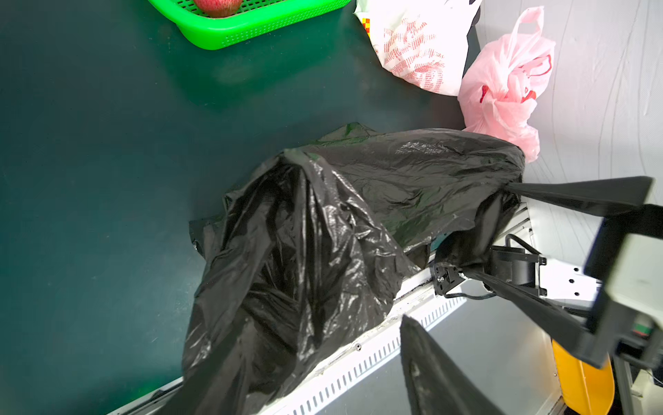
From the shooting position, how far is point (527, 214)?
2.160 feet

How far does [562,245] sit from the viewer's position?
0.616 meters

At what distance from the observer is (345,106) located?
421 millimetres

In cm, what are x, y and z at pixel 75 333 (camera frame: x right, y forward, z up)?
(-28.1, 25.6, -13.7)

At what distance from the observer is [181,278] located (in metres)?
0.301

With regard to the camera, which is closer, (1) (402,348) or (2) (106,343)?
(1) (402,348)

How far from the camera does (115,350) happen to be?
0.270 meters

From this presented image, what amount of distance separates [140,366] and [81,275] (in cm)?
12.1

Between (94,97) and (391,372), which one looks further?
(391,372)

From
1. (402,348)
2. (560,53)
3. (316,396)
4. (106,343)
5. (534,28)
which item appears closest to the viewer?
(402,348)

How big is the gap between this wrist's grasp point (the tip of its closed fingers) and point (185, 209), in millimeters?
286

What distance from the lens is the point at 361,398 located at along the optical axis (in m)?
0.400

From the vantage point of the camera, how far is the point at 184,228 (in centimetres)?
30.5

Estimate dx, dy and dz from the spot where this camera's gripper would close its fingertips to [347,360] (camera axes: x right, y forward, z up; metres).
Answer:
(0.032, 0.297, -0.201)

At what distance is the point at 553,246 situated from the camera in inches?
25.07

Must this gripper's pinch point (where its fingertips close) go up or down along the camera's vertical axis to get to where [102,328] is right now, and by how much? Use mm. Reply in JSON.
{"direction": "down", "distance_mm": 85}

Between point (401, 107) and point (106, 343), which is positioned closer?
point (106, 343)

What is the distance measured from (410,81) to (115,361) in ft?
1.905

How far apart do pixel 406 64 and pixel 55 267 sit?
21.44 inches

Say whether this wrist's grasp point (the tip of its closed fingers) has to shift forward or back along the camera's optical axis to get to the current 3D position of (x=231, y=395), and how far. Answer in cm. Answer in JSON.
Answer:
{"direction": "back", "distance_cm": 1.8}

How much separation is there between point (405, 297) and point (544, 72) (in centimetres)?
47.5

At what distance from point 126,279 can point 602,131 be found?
90.0 centimetres

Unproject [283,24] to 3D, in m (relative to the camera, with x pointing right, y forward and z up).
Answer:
(-0.071, 0.365, 0.262)

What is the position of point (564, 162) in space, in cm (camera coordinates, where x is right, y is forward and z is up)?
(58.3, 57.1, 9.2)

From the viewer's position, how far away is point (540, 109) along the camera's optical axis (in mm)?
583

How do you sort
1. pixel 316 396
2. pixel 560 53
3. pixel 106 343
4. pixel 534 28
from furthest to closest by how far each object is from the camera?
pixel 560 53, pixel 534 28, pixel 316 396, pixel 106 343

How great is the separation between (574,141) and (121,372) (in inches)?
36.41
